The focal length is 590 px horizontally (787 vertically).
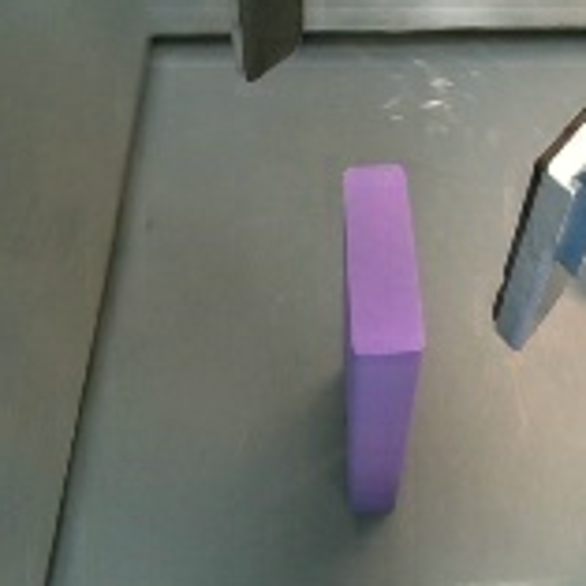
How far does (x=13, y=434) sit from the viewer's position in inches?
9.44

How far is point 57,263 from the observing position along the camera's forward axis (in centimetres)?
27.6

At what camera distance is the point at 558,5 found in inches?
13.69

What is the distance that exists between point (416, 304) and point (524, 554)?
116mm

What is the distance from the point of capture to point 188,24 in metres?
0.369

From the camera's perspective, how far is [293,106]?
1.141 feet

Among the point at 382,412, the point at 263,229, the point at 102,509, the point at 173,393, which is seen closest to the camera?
the point at 382,412

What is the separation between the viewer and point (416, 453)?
25.3 centimetres

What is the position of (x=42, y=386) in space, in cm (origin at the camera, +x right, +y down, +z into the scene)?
(-10.4, 2.9, 25.4)

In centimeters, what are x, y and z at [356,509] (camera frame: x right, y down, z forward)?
(2.7, 6.7, 24.1)

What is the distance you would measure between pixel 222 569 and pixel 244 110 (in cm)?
19.8

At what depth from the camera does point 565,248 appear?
11.4 cm

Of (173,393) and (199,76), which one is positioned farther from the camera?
(199,76)

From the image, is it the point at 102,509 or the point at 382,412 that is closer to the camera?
the point at 382,412

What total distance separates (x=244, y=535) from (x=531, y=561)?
117 millimetres

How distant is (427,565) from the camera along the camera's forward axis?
0.761 ft

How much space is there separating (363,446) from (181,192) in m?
0.170

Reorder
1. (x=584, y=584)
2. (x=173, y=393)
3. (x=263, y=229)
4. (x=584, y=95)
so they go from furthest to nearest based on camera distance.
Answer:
(x=584, y=95) > (x=263, y=229) > (x=173, y=393) > (x=584, y=584)

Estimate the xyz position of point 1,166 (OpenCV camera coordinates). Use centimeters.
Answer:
(-12.8, -4.2, 26.8)

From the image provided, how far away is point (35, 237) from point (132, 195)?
65 mm

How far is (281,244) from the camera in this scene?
0.305 m

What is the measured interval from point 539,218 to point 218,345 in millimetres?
190

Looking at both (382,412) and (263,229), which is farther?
(263,229)
